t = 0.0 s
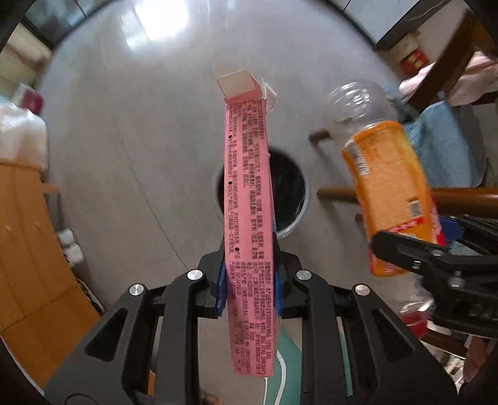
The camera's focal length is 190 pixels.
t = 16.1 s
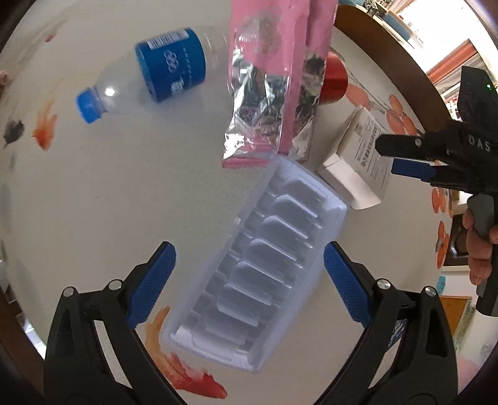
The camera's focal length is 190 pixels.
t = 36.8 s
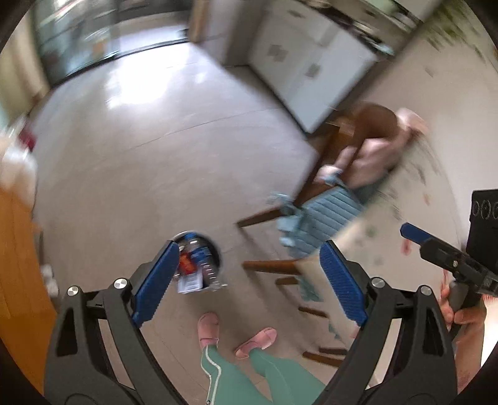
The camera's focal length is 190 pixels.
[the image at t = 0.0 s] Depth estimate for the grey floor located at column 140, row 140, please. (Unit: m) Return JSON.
{"result_m": 0.636}
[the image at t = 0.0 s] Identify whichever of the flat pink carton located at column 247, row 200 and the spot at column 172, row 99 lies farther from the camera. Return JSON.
{"result": "spot at column 172, row 99"}
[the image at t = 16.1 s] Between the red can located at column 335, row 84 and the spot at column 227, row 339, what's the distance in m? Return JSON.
{"result_m": 0.239}
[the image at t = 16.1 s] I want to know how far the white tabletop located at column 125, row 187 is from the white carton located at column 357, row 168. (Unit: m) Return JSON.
{"result_m": 0.182}
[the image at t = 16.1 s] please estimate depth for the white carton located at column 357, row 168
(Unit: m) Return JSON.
{"result_m": 0.137}
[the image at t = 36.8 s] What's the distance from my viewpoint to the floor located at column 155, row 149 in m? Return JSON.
{"result_m": 0.950}
